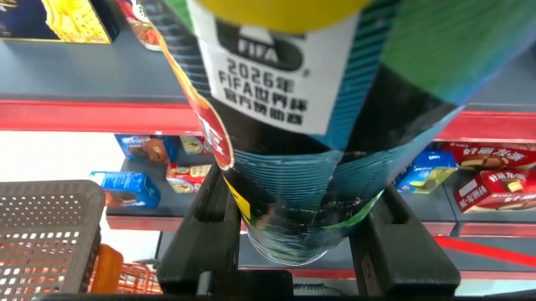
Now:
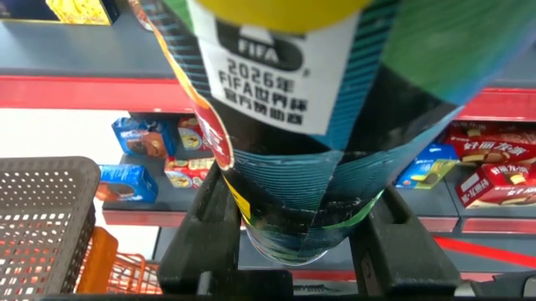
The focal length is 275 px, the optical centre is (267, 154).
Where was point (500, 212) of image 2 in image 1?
[497, 217]
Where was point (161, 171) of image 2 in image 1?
[163, 177]
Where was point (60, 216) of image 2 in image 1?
[67, 234]
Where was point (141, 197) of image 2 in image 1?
[144, 203]
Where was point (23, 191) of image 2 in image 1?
[29, 212]
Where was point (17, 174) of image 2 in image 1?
[24, 198]
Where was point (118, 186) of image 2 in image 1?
[121, 192]
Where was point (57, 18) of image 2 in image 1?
[57, 37]
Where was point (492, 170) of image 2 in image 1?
[490, 177]
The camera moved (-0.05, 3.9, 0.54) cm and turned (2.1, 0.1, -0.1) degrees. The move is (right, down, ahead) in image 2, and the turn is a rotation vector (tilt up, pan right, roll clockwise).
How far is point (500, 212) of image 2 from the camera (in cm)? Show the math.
Same point in image 1: (497, 217)
Lens distortion: small
With the camera's turn undone = (497, 217) rotated by (-2.1, -0.1, 0.1) degrees = (498, 228)
Parallax in y = 228 − 212 = 16 px
Pixels from centre = 228 − 154 = 74 px
Depth = (focal length × move down − pixels from centre × move ahead) / parallax = (275 × 3.9 − 74 × 0.54) / 16 = (1072.5 − 39.96) / 16 = 1032.54 / 16 = 64.5 cm
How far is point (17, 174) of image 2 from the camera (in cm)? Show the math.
Same point in image 1: (24, 198)
Lens distortion: small
With the camera's turn undone = (24, 198) rotated by (-2.1, -0.1, 0.1) degrees = (21, 208)
Parallax in y = 208 − 174 = 34 px
Pixels from centre = 208 − 154 = 54 px
Depth = (focal length × move down − pixels from centre × move ahead) / parallax = (275 × 3.9 − 54 × 0.54) / 34 = (1072.5 − 29.16) / 34 = 1043.34 / 34 = 30.7 cm
